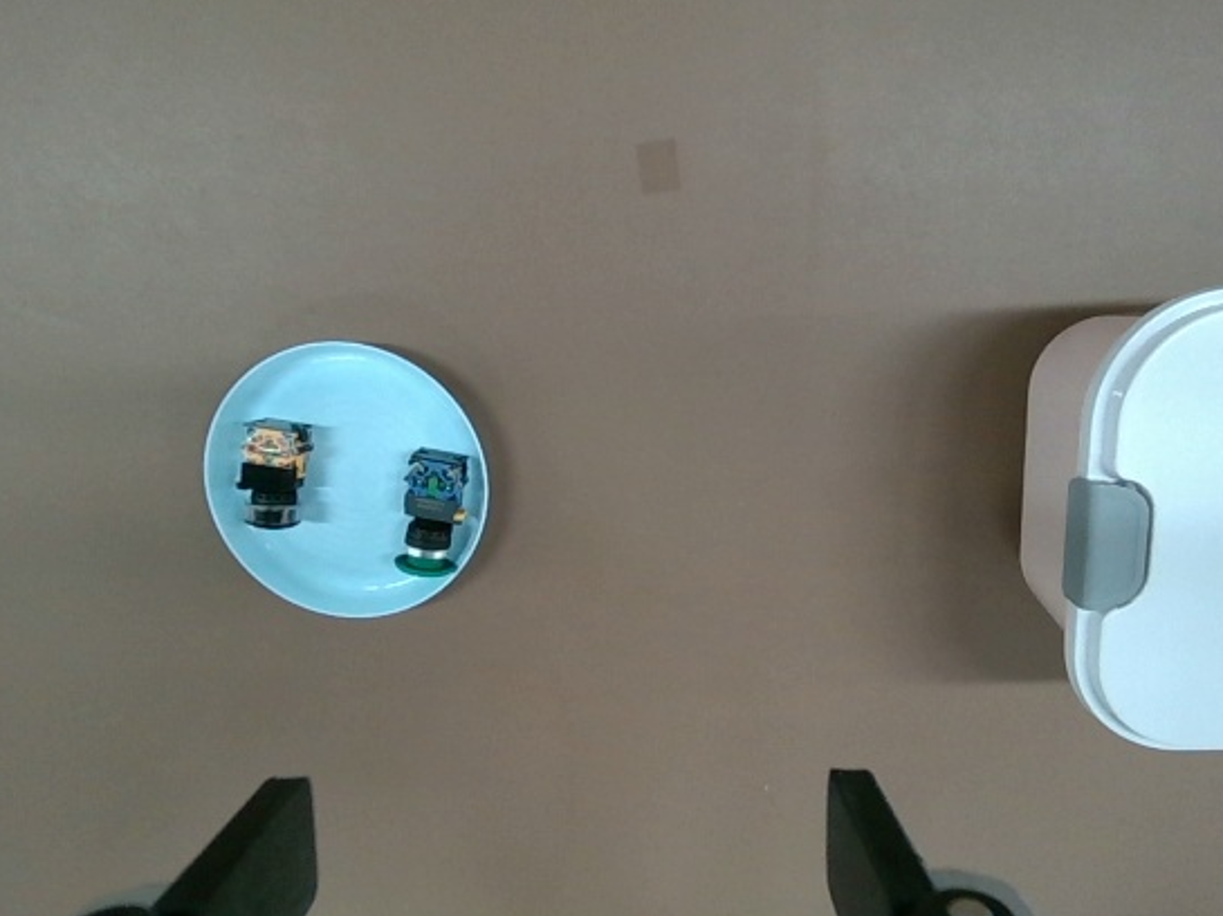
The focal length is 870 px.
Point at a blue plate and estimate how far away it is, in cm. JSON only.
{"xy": [371, 405], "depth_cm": 55.9}
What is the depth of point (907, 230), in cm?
54.4
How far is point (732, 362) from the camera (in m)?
0.57
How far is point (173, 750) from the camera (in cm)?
63.6
